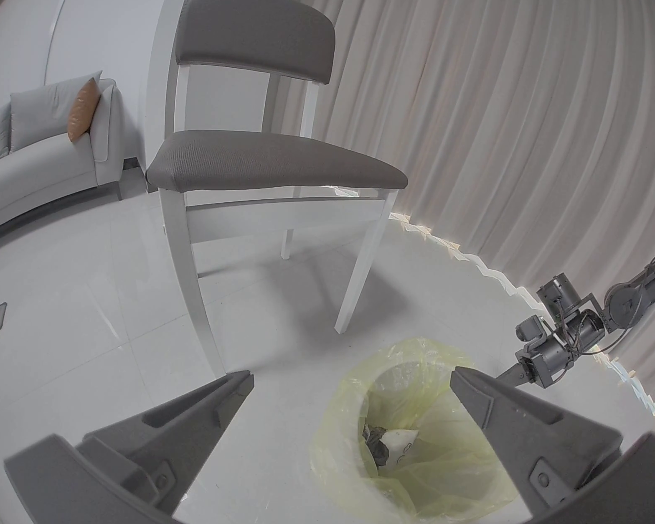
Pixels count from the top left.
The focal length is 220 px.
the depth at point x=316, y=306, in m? 0.661m.
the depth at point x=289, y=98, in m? 1.709m.
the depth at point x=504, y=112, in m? 0.788m.
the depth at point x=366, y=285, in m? 0.798m.
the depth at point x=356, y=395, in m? 0.229m.
